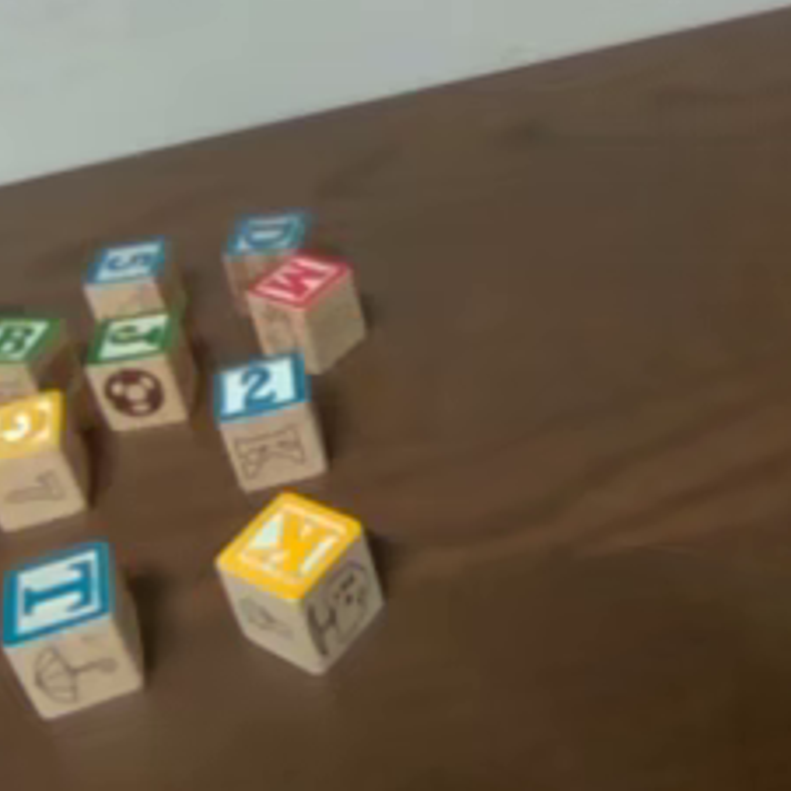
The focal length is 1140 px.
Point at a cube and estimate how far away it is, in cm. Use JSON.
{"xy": [302, 586], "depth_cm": 28.8}
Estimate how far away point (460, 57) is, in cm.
61.3
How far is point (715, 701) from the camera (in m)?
0.270
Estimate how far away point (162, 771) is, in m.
0.287
